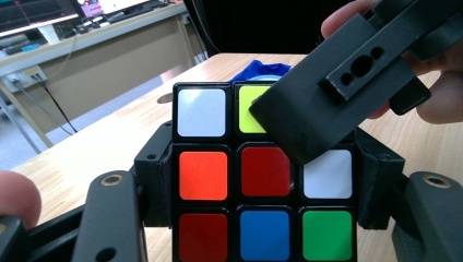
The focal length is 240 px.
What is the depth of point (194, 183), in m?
0.082
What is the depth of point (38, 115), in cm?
129.4
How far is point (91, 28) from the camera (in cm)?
149.8
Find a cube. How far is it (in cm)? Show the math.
Pixel: (264, 180)
Edge pixels: (172, 172), (355, 170)
Size in pixels = √((355 − 172)² + (172 − 170)²) = 183 px
Actual size ≈ 6.2 cm
Depth = focal length × actual size / size in pixels = 240 × 6.2 / 183 = 8.1 cm
